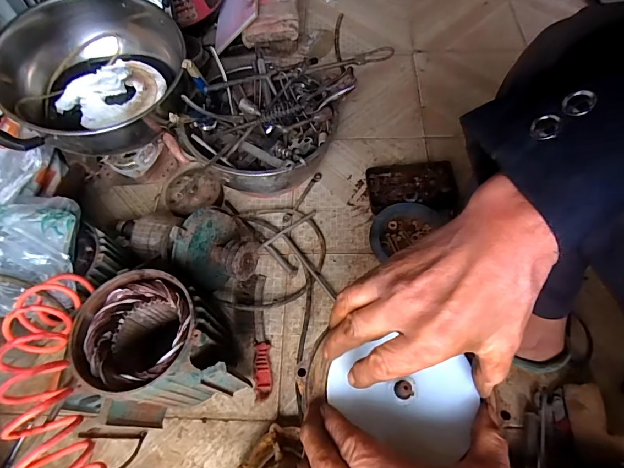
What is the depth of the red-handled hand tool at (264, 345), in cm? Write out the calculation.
Edges: (257, 276), (265, 399)
Actual span across the line of sight ≈ 22.3 cm
Span in the image = sqrt((265 - 257)^2 + (399 - 276)^2) = 123 px
Focal length ≈ 380 px
Depth = focal length * actual span / span in the image = 380 * 22.3 / 123 = 68.9 cm
